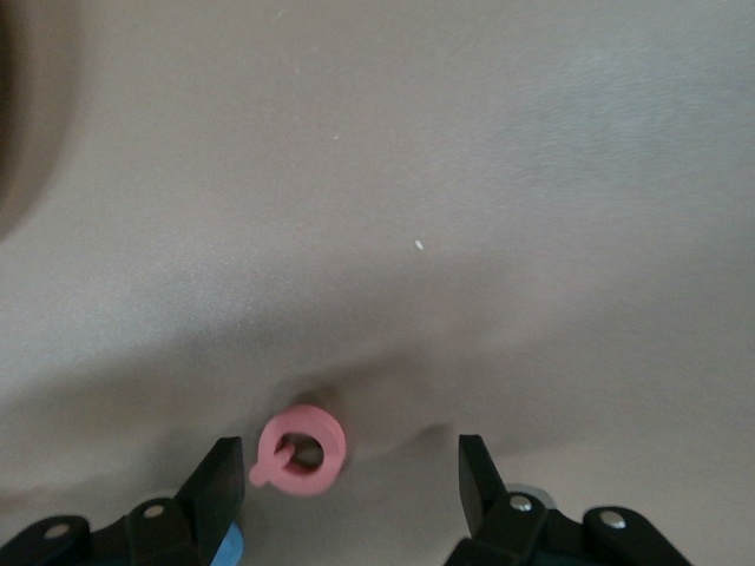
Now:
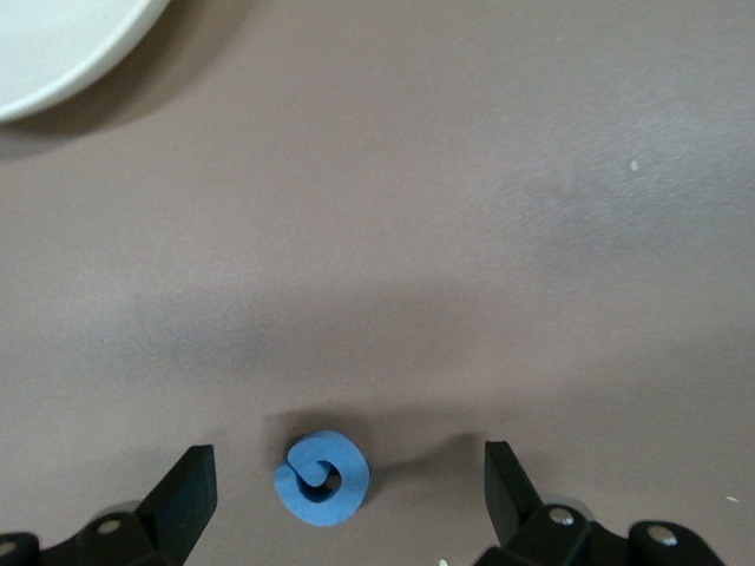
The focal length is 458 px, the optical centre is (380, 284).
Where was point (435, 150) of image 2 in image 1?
[246, 250]
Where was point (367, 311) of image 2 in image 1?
[214, 399]
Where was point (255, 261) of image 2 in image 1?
[111, 366]
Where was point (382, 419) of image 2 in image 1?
[244, 489]
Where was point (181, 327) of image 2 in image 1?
[58, 431]
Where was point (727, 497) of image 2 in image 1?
hidden
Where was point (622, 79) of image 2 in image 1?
[397, 167]
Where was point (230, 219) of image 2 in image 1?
[82, 332]
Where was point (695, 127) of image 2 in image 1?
[467, 204]
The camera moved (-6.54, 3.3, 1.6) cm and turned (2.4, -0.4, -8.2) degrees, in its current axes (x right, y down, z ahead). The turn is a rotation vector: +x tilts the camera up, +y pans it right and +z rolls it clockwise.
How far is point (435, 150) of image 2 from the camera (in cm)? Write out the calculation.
Same point in image 1: (246, 250)
Lens distortion: small
Corrected for the turn = (246, 250) rotated by (-2.4, 0.4, 8.2) degrees = (255, 251)
Parallax in x = 255 - 435 = -180 px
Pixels from centre = 255 - 380 = -125 px
Depth = (focal length * move right - pixels from centre * move ahead) / parallax = (458 * (-6.54) - (-125) * 1.6) / (-180) = (-2995.32 - (-200)) / (-180) = -2795.32 / (-180) = 15.5 cm
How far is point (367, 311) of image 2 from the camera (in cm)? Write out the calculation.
Same point in image 1: (214, 399)
Lens distortion: small
Corrected for the turn = (214, 399) rotated by (-2.4, 0.4, 8.2) degrees = (200, 394)
Parallax in x = 200 - 367 = -167 px
Pixels from centre = 200 - 380 = -180 px
Depth = (focal length * move right - pixels from centre * move ahead) / parallax = (458 * (-6.54) - (-180) * 1.6) / (-167) = (-2995.32 - (-288)) / (-167) = -2707.32 / (-167) = 16.2 cm
